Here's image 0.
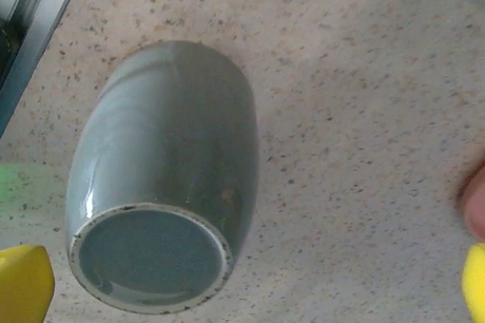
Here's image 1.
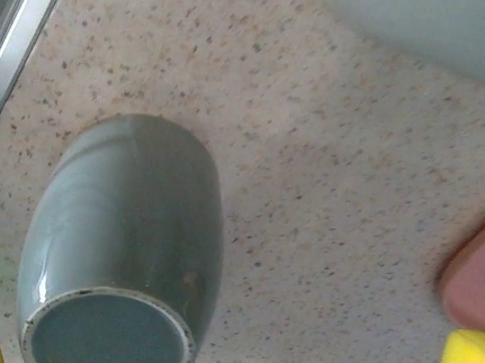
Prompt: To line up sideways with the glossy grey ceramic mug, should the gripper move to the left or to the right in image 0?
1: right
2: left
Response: 2: left

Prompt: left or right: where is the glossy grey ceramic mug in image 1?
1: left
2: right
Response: 1: left

